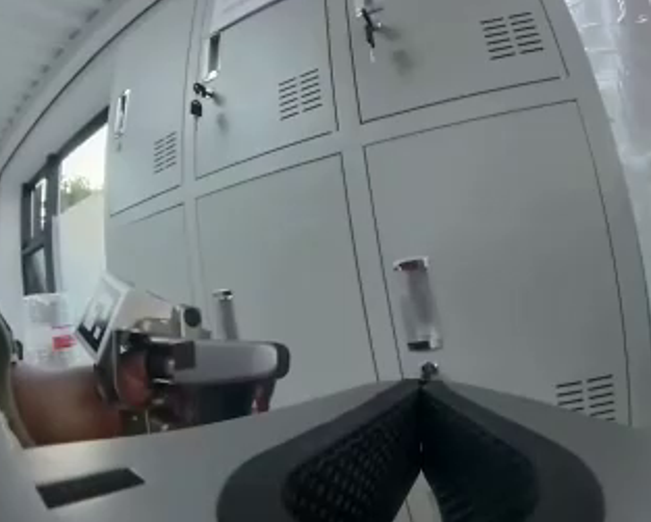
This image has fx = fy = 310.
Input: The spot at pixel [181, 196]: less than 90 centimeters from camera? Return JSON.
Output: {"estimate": true}
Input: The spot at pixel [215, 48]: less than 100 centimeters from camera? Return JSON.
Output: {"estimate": true}
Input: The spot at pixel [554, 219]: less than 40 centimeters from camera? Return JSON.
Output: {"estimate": true}
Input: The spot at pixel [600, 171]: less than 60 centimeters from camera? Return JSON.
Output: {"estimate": true}
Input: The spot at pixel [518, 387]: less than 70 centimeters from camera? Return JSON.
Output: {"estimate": true}
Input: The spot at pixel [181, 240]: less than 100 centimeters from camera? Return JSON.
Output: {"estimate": true}
